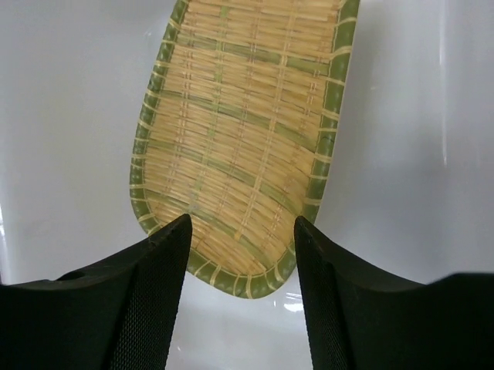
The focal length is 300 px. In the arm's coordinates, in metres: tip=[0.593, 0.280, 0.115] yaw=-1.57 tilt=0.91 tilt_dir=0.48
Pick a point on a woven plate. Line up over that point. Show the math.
Woven plate: pixel (243, 139)
Going straight down, the gripper lands at: (292, 204)
Offset right in the picture: about -0.044 m
Offset up in the picture: about 0.045 m
Picture right, in the arm's axes = (cos(yaw), sin(yaw)) = (cos(-1.57), sin(-1.57)) = (0.001, -1.000)
Picture up, in the arm's axes = (-sin(yaw), cos(yaw)) = (1.000, 0.001)
Move = offset right * picture right + offset up * picture up = -0.044 * (0.001, -1.000) + 0.045 * (1.000, 0.001) = (0.045, 0.044) m
Goal = tip + move = (0.593, 0.280) + (0.045, 0.044) = (0.638, 0.324) m
Length of the move = sqrt(0.045^2 + 0.044^2) = 0.063 m
Lined up to begin with (within 0.02 m)? 0.063 >= 0.02, so no
